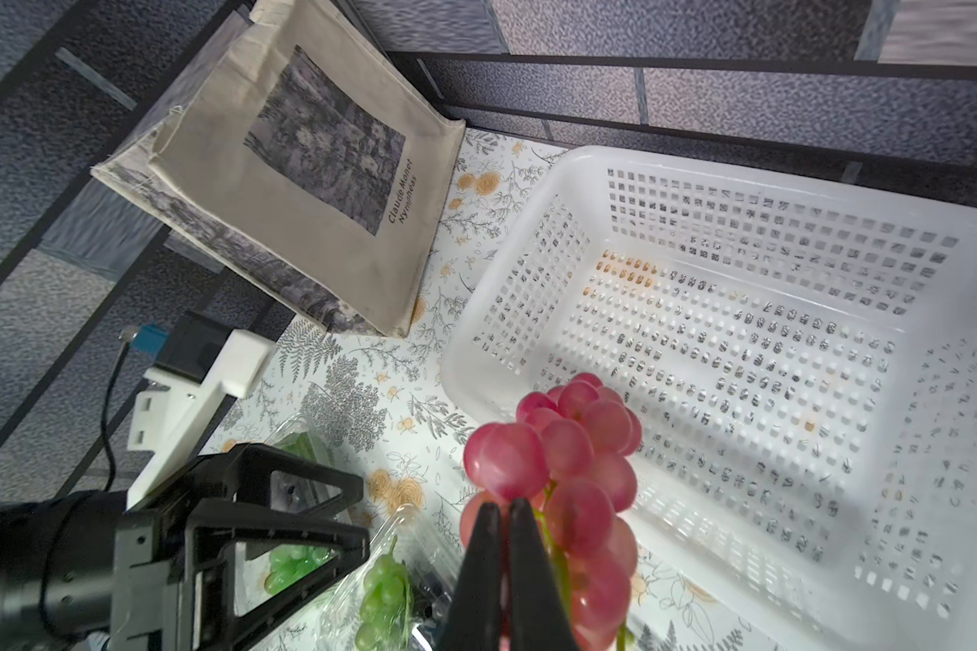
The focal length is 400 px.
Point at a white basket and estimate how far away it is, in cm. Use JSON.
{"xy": [666, 171], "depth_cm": 35.3}
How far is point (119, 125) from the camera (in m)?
0.48
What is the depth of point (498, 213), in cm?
55.4
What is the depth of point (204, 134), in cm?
38.2
